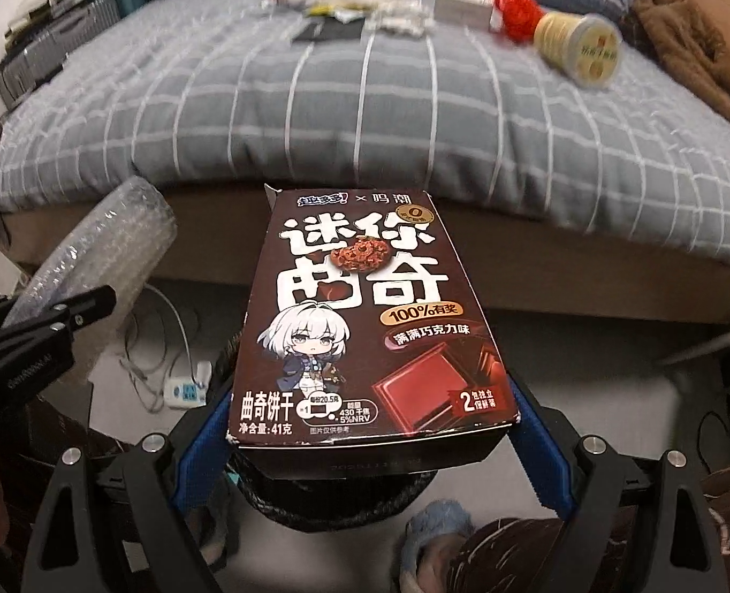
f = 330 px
- Give the depth of the point at 339,329 relative to the camera.
(a) 11.3 cm
(b) 16.9 cm
- a
- How much distance lies between the cookie box seen at 364,314 and the point at 269,118, point to point?
(a) 10.6 cm
(b) 26.4 cm
(c) 6.7 cm
(d) 16.7 cm
- d
- Estimate the camera's range to the cookie box seen at 364,314.
(a) 2.6 cm
(b) 5.6 cm
(c) 11.8 cm
(d) 1.2 cm
- c
